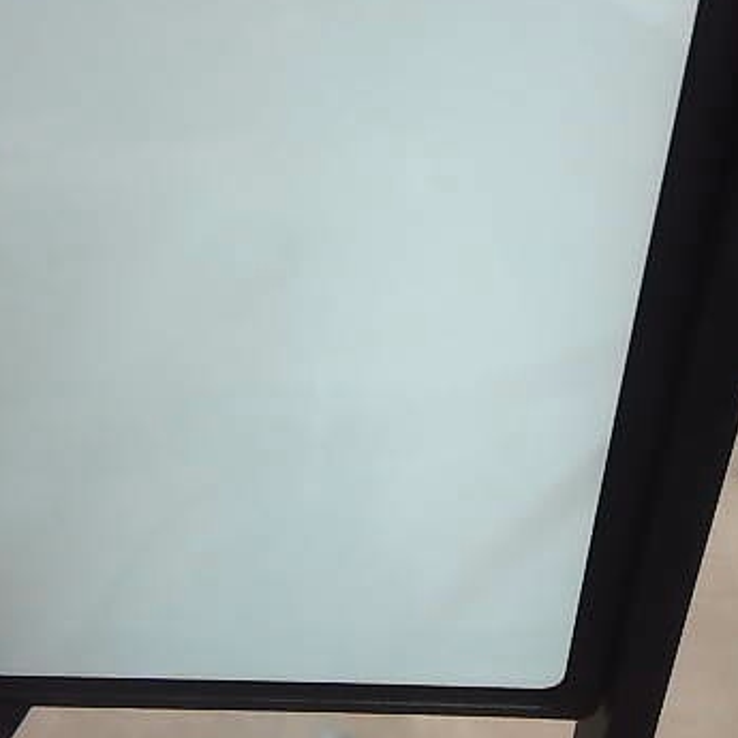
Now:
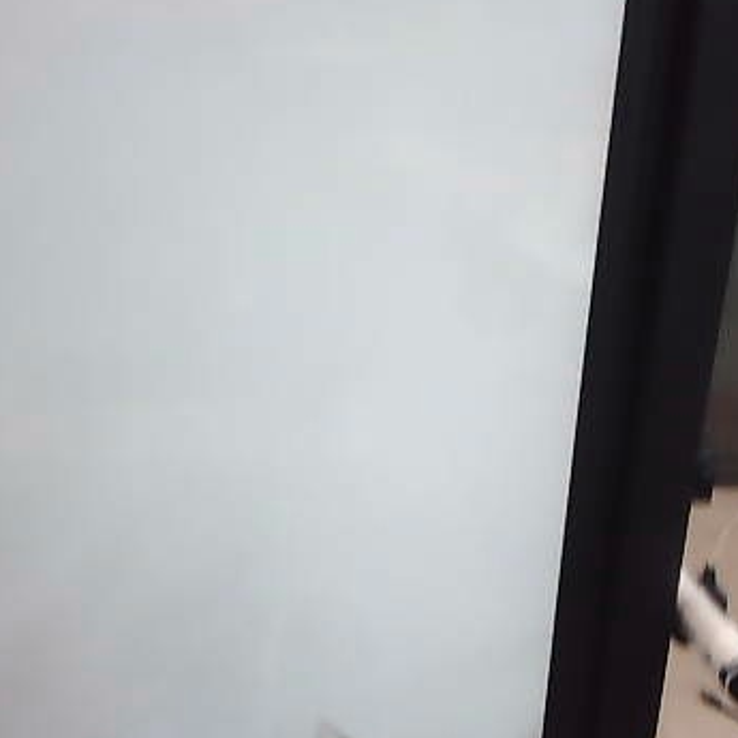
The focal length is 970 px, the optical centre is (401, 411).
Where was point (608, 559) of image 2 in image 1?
[698, 262]
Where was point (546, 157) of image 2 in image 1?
out of view
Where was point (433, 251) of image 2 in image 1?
out of view
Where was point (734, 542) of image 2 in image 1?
out of view
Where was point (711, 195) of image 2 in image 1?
out of view
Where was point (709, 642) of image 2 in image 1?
out of view
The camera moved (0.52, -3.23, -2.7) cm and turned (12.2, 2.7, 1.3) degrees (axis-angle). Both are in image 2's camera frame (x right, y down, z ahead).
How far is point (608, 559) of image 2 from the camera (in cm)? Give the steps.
In image 1: (698, 262)
Lens distortion: small
Corrected for the turn = (698, 262) rotated by (-12.2, -2.7, -1.3) degrees = (645, 464)
Shift in y = 464 − 559 = -95 px
Pixels from centre = 464 − 411 = 53 px
Depth = (focal length × move down − pixels from centre × move ahead) / shift = (970 × (-3.23) − 53 × (-2.7)) / (-95) = (-3133.1 − (-143.1)) / (-95) = -2990 / (-95) = 31.5 cm
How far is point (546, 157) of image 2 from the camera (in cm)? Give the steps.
In image 1: out of view, so can't triangulate
Depth by eye ≈ 28.5 cm
